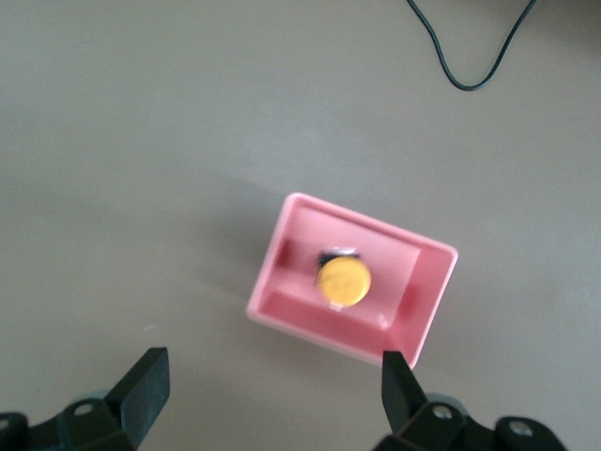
Distance of the surface at (198, 431) relative to the surface at (243, 147)? I need it in millimetres.
about 304 millimeters
What's the distance from my viewpoint to the surface at (558, 173)? I need it in millimetres.
about 352 millimeters
depth of the surface at (262, 180)
I need it in millimetres.
about 363 millimeters
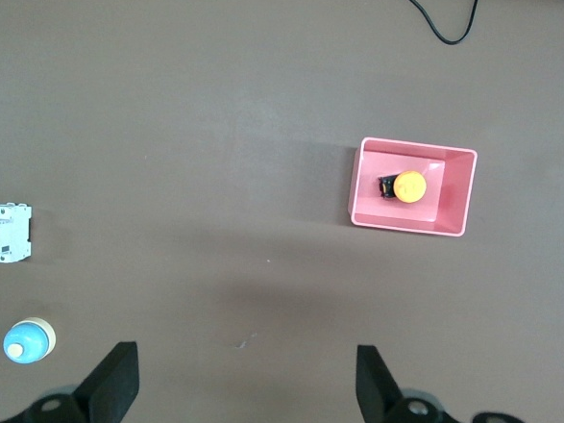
Distance of the surface at (370, 36) relative to the surface at (351, 165)? I need it in millimetres.
about 178 millimeters
What's the distance from my viewpoint to the surface at (140, 134)? I need it in millimetres.
about 523 millimeters
depth of the surface at (351, 165)
I need it in millimetres.
about 531 millimeters
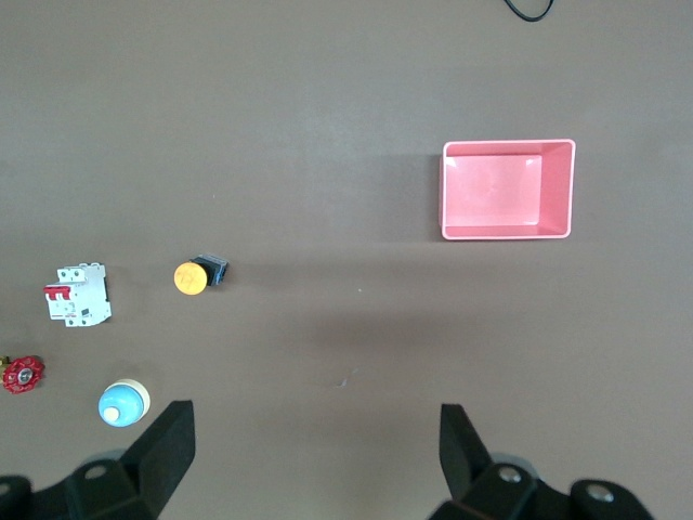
Distance of the surface at (283, 284) relative to the surface at (187, 281)? I need it in millimetres.
about 126 millimeters
What's the distance from my viewpoint to the surface at (527, 61)? I need it in millimetres.
about 508 millimeters
depth of the surface at (631, 124)
I need it in millimetres.
about 514 millimeters
